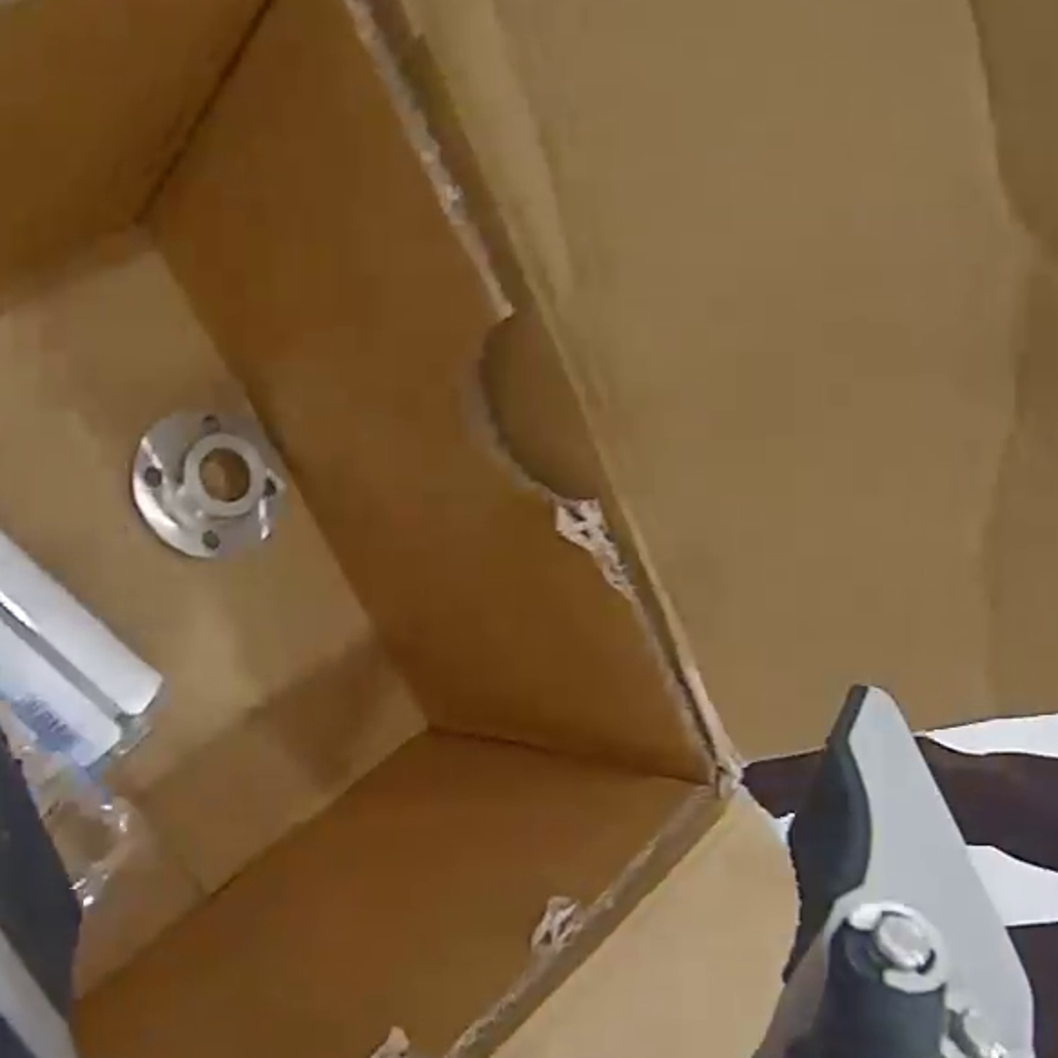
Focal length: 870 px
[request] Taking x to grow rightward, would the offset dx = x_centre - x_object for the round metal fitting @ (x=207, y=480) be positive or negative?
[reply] positive
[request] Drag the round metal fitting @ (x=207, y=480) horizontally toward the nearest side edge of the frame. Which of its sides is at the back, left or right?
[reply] right
